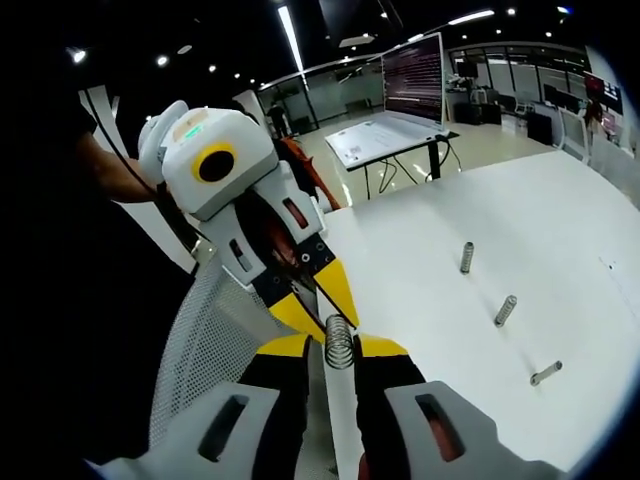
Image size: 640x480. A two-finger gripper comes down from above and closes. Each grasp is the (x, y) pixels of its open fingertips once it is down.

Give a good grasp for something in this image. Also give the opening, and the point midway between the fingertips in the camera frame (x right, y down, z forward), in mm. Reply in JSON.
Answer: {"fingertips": [[452, 265], [480, 253]], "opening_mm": 56, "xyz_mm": [207, 21, 267]}

